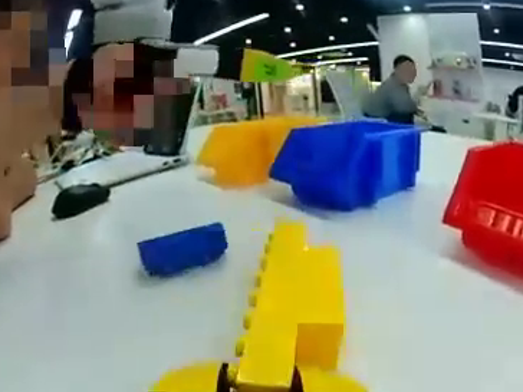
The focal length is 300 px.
depth at the blue block at x=170, y=254 (cm) ... 21.4
object length the blue block at x=170, y=254 (cm) ... 6.5
the blue block at x=170, y=254 physical width (cm) ... 2.8
